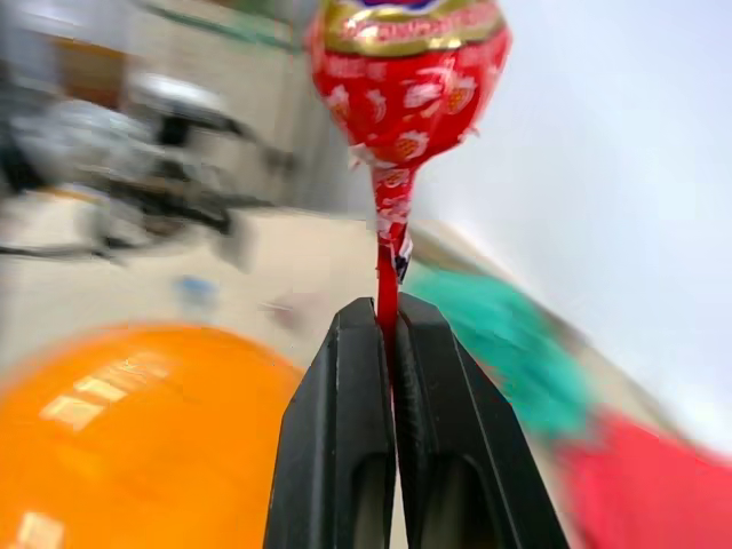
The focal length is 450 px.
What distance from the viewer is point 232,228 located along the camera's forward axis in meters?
0.356

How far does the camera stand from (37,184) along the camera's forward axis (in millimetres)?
352

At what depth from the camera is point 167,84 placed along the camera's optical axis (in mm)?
313

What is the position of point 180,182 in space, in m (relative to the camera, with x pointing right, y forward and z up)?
(-0.130, 0.329, 0.064)

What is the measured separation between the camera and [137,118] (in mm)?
327

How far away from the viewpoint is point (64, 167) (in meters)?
0.335

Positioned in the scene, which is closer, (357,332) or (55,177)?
(357,332)

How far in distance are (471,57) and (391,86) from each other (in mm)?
15

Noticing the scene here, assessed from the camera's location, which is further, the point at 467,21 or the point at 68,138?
the point at 68,138

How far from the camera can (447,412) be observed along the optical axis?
0.062 m

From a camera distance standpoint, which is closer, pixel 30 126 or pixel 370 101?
pixel 370 101

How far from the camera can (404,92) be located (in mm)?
73

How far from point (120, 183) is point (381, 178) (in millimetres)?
307

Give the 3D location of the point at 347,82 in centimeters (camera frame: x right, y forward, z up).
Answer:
(-0.2, 7.5, 3.1)

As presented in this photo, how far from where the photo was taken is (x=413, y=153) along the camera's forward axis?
7.7 centimetres

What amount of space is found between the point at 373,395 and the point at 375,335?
13mm

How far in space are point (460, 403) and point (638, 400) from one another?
67.8 centimetres

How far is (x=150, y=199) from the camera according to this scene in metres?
0.329

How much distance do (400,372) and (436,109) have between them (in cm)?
4.5

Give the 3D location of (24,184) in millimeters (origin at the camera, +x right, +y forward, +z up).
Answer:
(-262, 350, 67)
